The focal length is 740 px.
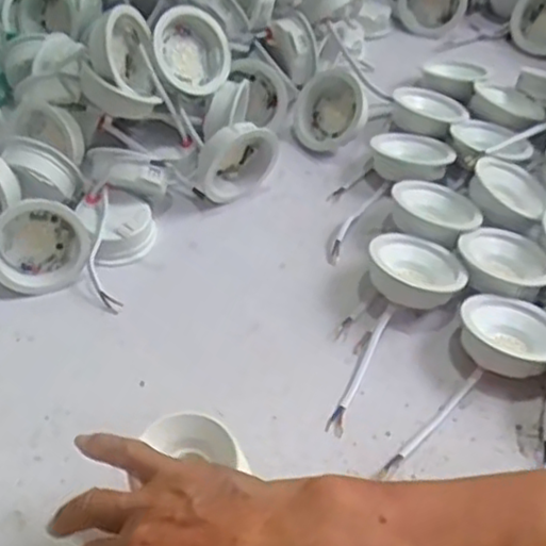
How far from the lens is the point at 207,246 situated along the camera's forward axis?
58.1 centimetres

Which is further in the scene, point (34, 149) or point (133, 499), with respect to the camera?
point (34, 149)

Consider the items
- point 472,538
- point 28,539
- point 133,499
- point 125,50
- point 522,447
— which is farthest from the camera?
point 125,50

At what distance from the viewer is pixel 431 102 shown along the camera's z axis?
2.341ft

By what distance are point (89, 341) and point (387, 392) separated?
0.685ft

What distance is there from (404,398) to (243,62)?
343mm

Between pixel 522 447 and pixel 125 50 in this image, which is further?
pixel 125 50

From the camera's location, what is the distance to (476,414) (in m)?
0.490

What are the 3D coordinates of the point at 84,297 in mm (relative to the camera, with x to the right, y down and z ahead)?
(-139, 18, 540)

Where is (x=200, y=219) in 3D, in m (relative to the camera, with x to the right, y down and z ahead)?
(-0.059, -0.043, 0.602)

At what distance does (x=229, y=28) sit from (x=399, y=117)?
171 mm

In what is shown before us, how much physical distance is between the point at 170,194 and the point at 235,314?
144 millimetres

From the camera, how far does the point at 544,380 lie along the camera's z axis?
0.519m

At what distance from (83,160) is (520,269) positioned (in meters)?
0.359

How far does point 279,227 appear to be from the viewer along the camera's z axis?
1.992 feet

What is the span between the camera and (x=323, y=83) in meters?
0.693

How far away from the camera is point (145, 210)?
585 millimetres

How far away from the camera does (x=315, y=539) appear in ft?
0.978

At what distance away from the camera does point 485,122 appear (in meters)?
0.678

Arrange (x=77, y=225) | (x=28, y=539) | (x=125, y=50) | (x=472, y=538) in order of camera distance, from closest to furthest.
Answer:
(x=472, y=538), (x=28, y=539), (x=77, y=225), (x=125, y=50)

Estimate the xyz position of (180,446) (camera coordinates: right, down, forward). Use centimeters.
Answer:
(-4.9, 9.2, 39.0)

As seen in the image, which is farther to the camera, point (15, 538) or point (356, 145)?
point (356, 145)

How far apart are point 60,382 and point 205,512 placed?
207mm
